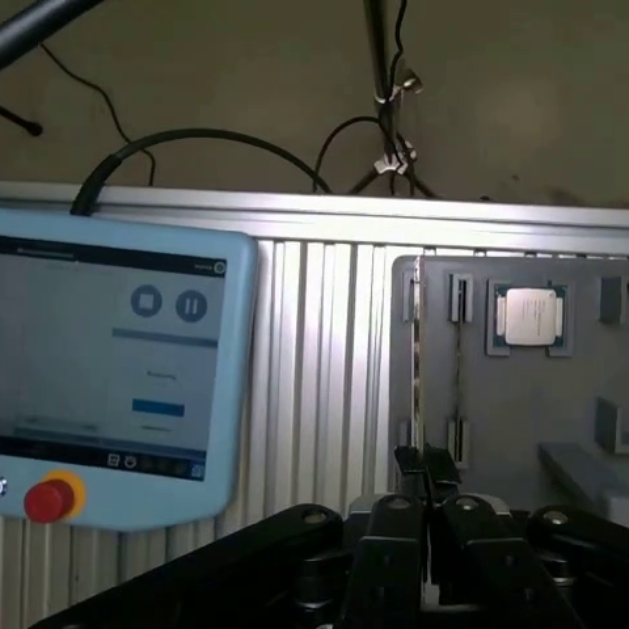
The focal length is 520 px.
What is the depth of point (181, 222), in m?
0.412
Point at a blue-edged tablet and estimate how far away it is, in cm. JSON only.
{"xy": [109, 326], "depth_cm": 38.1}
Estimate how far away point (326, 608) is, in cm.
10.0
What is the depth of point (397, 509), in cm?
11.1
